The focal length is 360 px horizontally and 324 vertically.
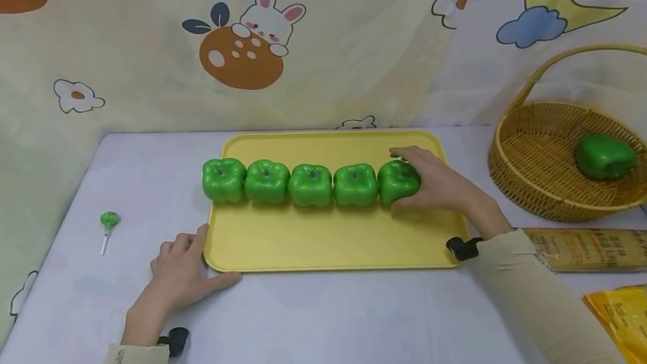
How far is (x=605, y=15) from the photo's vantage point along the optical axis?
20.97 inches

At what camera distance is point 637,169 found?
25.05 inches

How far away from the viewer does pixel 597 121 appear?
0.678m

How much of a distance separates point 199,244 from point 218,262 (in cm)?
4.7

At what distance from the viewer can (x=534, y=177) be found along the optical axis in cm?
67.8

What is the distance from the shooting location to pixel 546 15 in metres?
0.530

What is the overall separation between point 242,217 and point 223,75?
0.268 meters

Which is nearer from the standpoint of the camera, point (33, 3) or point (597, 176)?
point (33, 3)

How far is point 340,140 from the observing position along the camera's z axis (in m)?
0.731

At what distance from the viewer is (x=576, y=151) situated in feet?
2.320

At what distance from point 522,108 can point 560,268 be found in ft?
1.074

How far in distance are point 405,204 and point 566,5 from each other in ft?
1.332

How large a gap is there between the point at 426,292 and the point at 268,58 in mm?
464

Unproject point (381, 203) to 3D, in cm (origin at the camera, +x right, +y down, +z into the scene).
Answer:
(10.0, 4.0, 63.2)

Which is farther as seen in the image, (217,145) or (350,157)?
(217,145)

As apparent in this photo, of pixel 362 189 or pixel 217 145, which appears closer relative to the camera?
pixel 362 189

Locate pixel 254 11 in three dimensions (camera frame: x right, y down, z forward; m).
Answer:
(-0.094, -0.259, 0.474)

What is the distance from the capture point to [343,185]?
580mm

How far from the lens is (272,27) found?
0.494 meters

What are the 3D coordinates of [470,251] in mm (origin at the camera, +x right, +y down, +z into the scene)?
(218, 114, 557)

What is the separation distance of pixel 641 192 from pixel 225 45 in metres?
0.705
